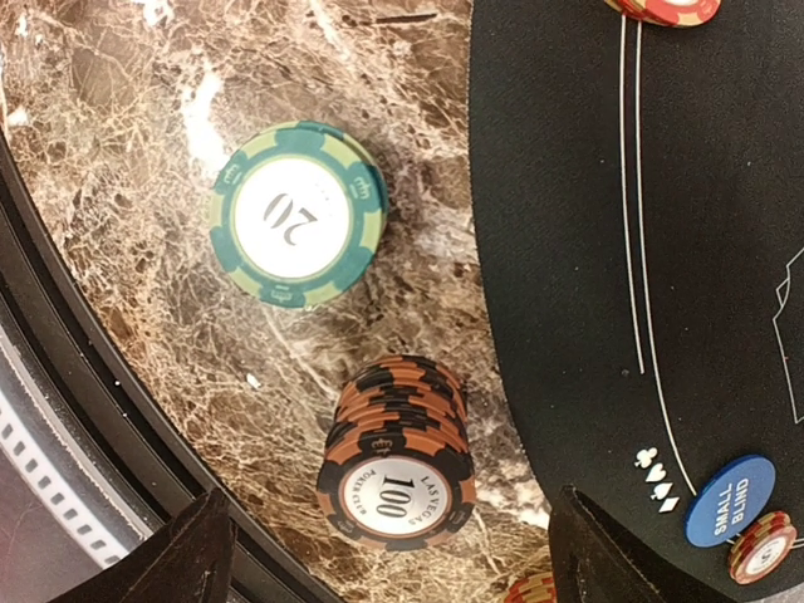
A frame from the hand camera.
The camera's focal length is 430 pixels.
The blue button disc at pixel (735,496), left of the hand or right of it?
right
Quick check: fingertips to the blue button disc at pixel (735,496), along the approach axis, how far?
1.9 cm
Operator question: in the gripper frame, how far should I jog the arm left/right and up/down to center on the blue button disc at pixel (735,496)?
14.5 cm to the right, 4.2 cm down
